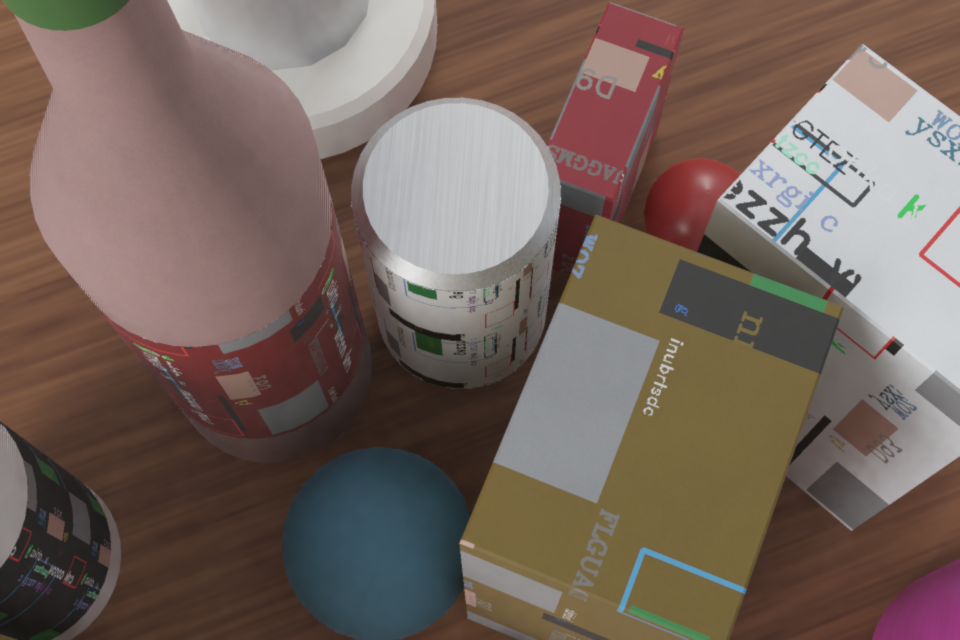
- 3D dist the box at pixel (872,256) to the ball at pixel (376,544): 183 millimetres
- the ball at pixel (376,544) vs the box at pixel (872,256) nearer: the box
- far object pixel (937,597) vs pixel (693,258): pixel (937,597)
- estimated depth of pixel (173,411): 543 millimetres
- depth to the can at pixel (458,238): 434 millimetres
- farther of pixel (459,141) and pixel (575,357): pixel (459,141)
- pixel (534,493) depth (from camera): 359 millimetres
